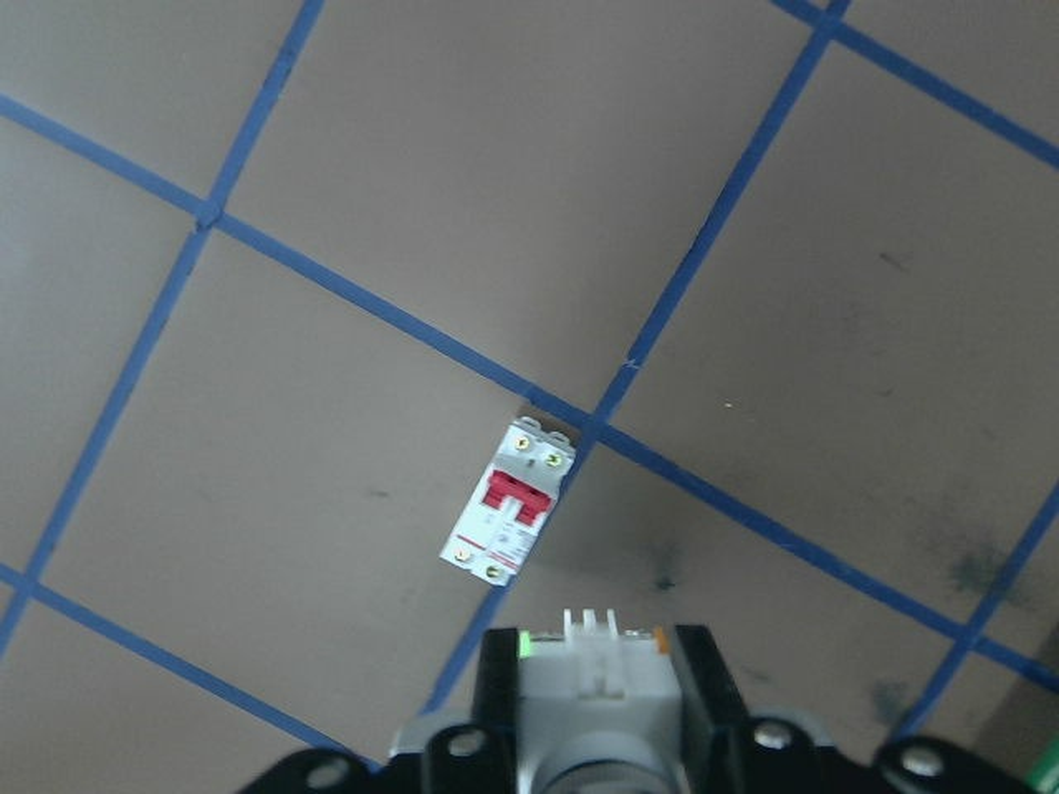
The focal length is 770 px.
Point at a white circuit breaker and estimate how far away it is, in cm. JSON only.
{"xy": [512, 521], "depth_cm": 36.0}
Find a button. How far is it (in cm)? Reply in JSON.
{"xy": [596, 650], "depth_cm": 14.8}
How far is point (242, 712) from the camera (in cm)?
44.3
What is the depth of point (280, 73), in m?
0.401
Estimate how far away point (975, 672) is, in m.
0.431
